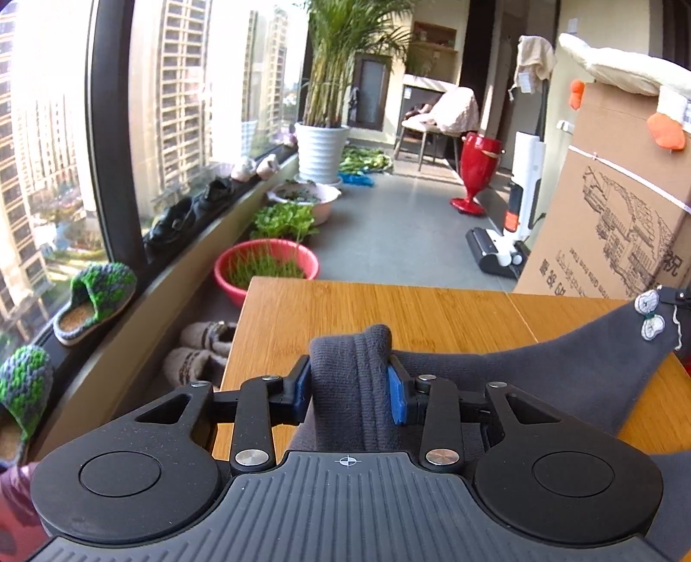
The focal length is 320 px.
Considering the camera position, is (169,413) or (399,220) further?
(399,220)

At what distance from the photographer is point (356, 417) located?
0.124m

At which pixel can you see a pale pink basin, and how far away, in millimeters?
(305, 197), 1547 millimeters

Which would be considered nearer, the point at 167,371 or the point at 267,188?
the point at 167,371

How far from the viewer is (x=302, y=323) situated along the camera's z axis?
25.8cm

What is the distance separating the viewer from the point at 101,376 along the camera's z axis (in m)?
0.527

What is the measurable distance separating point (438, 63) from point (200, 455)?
170.44 inches

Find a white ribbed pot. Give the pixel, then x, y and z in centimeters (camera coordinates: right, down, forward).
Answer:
(322, 151), at (-13.8, -76.1, 174.1)

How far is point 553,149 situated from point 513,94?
312 millimetres

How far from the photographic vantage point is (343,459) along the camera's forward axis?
0.060 meters

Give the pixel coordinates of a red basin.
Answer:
(268, 270)

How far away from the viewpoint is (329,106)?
1668 millimetres

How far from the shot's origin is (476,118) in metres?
2.582

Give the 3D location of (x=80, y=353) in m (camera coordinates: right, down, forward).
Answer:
(-0.561, 0.143, 0.498)

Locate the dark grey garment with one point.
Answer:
(562,381)

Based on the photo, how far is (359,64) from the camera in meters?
3.069

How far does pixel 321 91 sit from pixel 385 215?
0.816m

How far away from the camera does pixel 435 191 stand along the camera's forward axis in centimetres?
231.8

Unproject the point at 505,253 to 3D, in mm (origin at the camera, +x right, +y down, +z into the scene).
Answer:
(718, -146, 1341)

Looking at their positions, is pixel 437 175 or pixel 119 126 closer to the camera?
pixel 119 126

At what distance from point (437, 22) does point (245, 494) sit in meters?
4.325
